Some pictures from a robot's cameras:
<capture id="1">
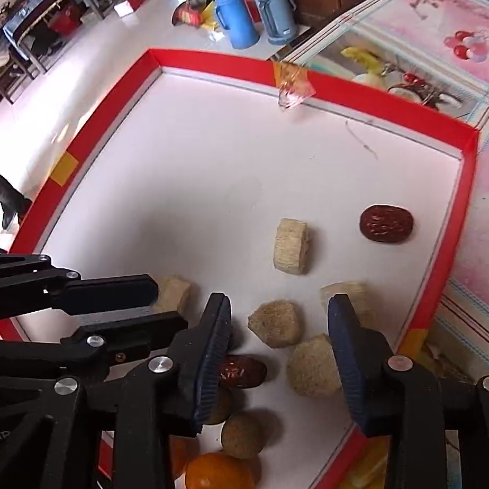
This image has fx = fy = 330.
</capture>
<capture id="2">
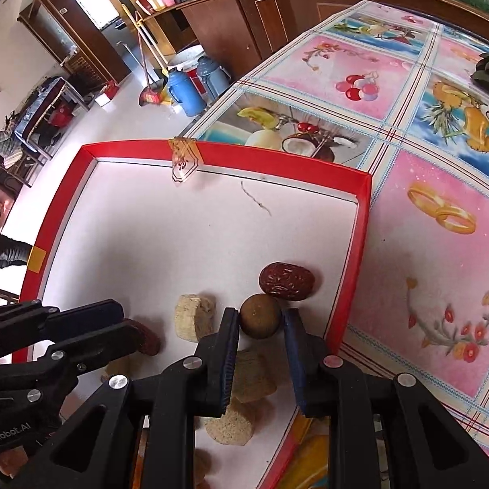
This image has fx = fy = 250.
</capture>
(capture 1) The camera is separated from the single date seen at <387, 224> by 155 millimeters.
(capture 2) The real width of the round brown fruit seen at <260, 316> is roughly 19 millimeters.
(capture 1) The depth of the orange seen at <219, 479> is 110 millimeters.
